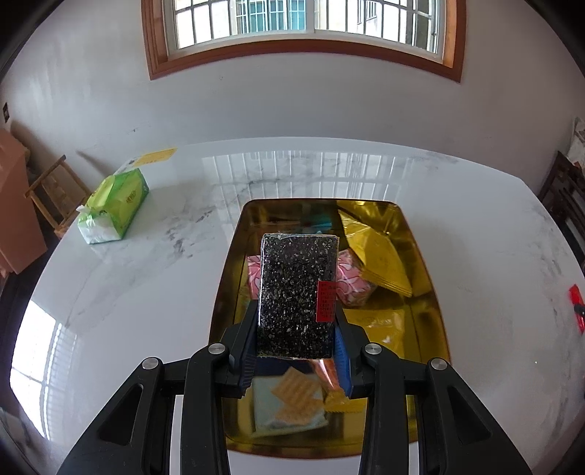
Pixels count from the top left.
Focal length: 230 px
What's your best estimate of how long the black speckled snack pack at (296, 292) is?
approximately 0.055 m
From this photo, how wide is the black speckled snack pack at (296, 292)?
approximately 0.033 m
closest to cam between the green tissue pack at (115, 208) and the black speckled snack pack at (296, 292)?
the black speckled snack pack
